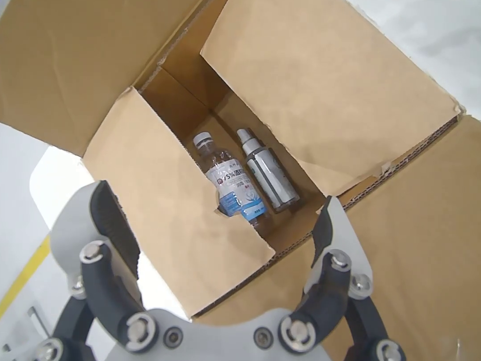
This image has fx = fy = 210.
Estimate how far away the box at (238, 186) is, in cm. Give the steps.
Physical span: about 30.3 cm
Opposite edges: (161, 274), (377, 30)
Apparent span = sqrt((377 - 161)^2 + (274 - 30)^2) = 326 px
Depth = focal length * physical span / apparent span = 210 * 30.3 / 326 = 19.5 cm
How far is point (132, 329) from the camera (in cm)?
6.2
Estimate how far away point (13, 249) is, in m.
1.550
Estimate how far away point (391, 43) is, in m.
0.158
